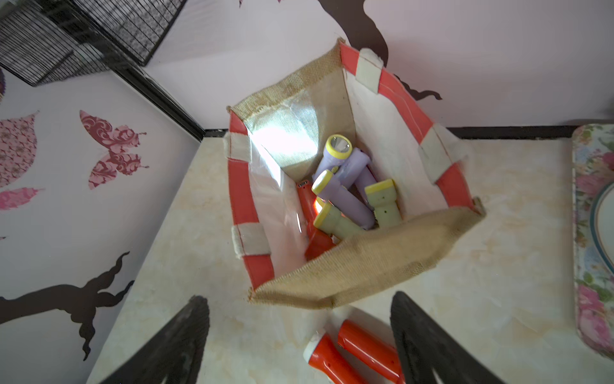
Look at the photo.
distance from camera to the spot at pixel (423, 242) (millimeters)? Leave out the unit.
203

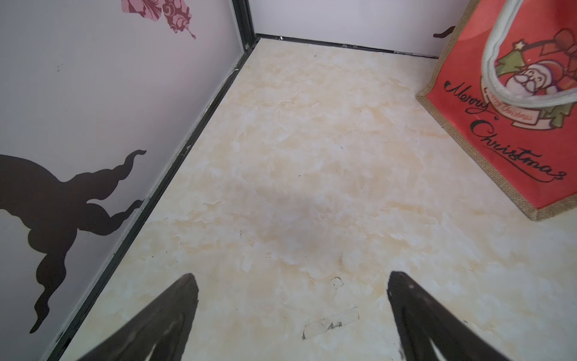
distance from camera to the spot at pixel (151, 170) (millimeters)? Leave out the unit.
364

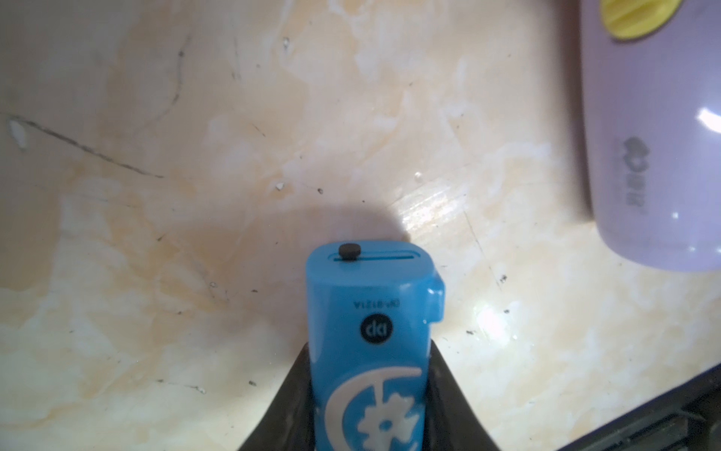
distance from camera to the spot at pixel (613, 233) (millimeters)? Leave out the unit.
83

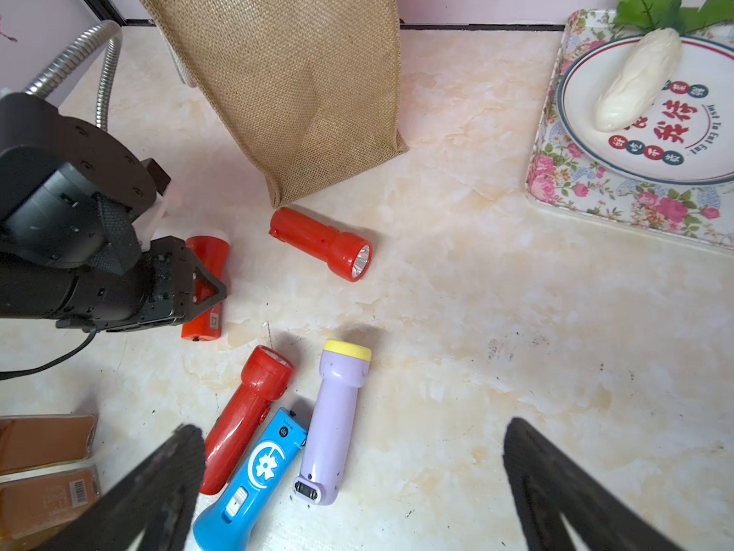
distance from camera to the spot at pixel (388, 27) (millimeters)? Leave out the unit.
268

